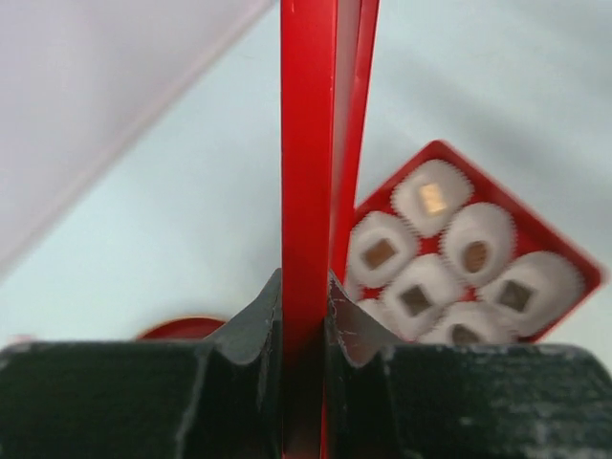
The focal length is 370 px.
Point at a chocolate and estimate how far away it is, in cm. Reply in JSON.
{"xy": [514, 295], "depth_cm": 36.1}
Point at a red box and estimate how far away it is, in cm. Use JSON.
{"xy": [534, 234], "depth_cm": 36.0}
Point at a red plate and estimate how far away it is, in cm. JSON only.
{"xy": [187, 327], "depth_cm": 45.2}
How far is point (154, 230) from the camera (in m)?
0.523
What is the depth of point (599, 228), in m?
0.373
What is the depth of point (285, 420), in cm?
10.6
